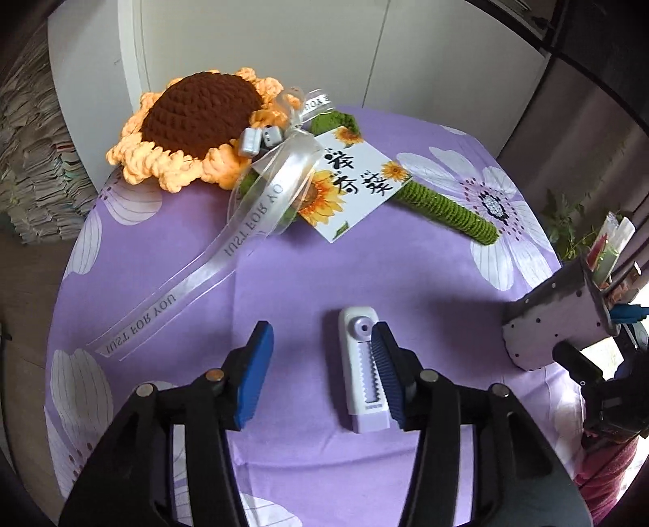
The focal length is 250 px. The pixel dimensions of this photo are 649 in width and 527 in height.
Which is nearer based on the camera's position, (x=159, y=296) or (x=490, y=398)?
(x=490, y=398)

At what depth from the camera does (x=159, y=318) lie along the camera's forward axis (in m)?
0.137

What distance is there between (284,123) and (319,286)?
0.138 meters

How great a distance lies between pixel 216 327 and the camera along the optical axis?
143mm

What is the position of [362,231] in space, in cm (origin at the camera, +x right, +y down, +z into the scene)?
(3.0, -2.7, 20.0)

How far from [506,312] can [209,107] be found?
0.316 m

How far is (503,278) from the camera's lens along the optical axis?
19.9 cm

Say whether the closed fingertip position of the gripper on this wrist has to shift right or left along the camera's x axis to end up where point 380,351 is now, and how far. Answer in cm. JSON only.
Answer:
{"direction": "right", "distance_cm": 2.4}

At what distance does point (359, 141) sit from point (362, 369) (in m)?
0.193

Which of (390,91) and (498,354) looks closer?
(498,354)

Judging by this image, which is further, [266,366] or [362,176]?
[362,176]

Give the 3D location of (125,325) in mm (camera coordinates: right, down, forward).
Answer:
(-140, 43, 129)

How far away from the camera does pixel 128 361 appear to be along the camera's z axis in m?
0.117

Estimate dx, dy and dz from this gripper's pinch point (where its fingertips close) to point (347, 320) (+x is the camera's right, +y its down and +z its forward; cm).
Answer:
(1.3, -0.1, 1.8)

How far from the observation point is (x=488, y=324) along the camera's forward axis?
0.559ft

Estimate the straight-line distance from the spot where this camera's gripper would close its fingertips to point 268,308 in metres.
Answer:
0.044

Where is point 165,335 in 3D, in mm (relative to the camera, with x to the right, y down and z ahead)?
(-104, 46, 132)

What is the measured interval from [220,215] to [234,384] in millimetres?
151

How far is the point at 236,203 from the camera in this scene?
158 mm

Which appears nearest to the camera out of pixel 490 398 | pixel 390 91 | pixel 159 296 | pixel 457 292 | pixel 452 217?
pixel 490 398

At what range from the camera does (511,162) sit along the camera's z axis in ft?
2.100

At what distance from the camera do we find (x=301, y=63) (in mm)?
401

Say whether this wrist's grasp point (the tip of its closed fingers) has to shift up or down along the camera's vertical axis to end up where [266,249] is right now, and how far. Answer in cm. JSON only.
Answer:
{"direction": "up", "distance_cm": 4.6}

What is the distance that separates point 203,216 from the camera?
0.611 feet

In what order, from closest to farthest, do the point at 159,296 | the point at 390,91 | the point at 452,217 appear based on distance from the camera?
the point at 159,296
the point at 452,217
the point at 390,91

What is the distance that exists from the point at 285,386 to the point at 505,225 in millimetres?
294

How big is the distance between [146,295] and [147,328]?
2.6 cm
